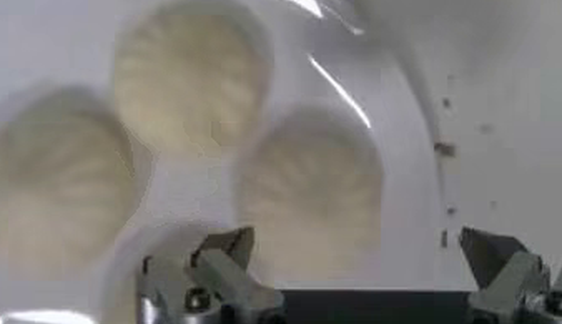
Question: Find the distance between pixel column 479, row 113 and the camera. Use inches. No need to be exact. Digits only.
Answer: 13

Question: What's the range from the camera to pixel column 220, row 102? Use inches. No need to be exact. Digits only.
Answer: 12

Question: Could you work out the distance between pixel column 336, row 58 and pixel column 73, row 170? Use inches. No need to be exact. Digits only.
Answer: 6

Question: Please determine how far apart pixel column 29, row 143 and pixel column 431, row 118 are. Use inches. No need to be exact. Digits only.
Answer: 9

